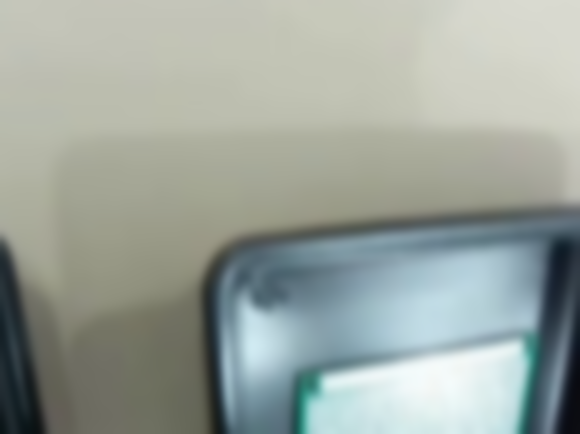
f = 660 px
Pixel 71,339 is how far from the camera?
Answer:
0.141 metres
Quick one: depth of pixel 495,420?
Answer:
0.185 metres
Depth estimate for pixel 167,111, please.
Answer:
0.140 metres
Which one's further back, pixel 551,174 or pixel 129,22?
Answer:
pixel 551,174
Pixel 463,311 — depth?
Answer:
0.172 metres
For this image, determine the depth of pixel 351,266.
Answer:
0.157 metres
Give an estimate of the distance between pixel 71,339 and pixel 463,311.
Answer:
0.102 metres
